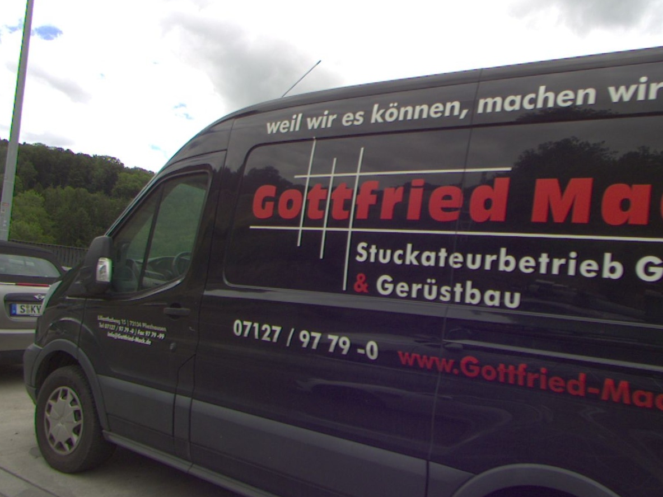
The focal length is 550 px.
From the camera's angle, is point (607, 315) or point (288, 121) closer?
point (607, 315)

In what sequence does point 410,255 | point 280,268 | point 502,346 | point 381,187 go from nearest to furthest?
point 502,346, point 410,255, point 381,187, point 280,268

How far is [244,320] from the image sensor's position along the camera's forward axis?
290 centimetres

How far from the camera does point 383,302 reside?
2.38 metres

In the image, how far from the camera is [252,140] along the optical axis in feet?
9.87

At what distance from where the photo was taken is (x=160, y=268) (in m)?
3.47

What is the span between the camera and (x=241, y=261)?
9.79ft

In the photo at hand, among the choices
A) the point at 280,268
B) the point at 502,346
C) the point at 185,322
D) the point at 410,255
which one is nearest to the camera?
the point at 502,346

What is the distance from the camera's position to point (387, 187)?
245cm

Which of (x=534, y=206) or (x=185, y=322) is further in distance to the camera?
(x=185, y=322)

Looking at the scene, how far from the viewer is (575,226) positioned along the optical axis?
1.95 metres

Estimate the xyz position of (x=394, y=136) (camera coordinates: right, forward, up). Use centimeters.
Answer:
(28, 248, 48)

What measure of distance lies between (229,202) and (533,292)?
1721 millimetres

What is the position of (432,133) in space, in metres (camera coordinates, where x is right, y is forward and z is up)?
(0.45, 2.44, 0.49)

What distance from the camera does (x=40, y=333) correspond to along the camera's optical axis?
425 cm

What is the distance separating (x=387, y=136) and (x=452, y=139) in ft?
0.96

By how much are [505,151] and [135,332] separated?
2435 millimetres

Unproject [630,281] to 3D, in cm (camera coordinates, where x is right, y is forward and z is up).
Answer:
(104, 183, -11)

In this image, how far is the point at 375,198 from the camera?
2.53 m

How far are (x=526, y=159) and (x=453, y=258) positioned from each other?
1.53 ft

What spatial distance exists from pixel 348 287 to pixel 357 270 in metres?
0.09

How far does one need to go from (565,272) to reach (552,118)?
581 mm
